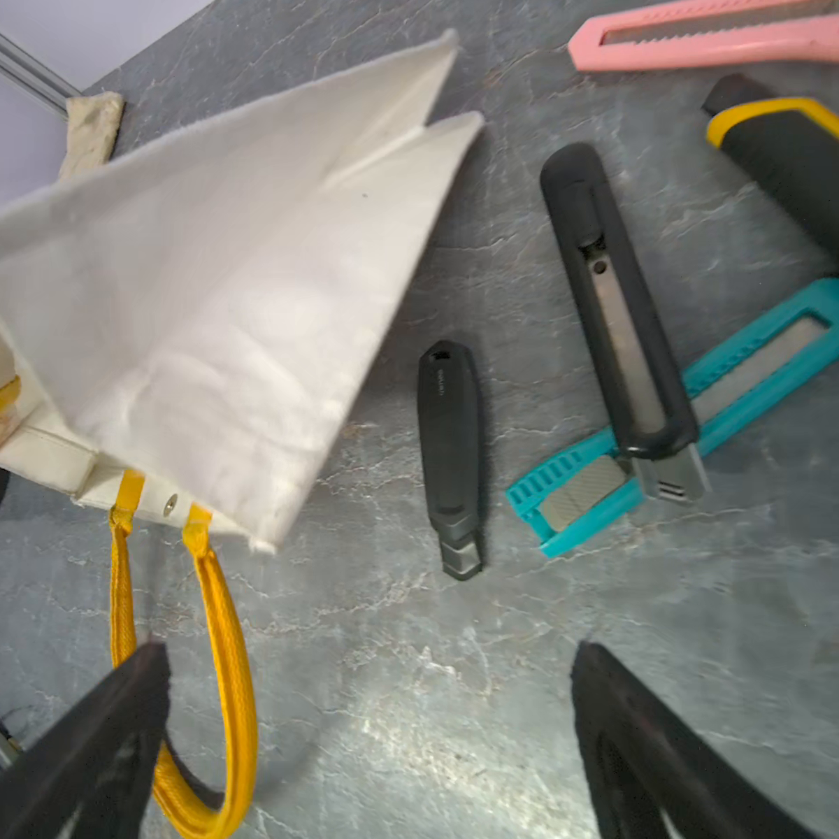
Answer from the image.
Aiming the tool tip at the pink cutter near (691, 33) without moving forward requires 14.5 cm to the right and 13.5 cm up.
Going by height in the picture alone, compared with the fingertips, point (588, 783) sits lower.
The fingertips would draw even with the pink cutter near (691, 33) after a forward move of 19.9 cm.
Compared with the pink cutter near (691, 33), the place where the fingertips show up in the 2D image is lower.
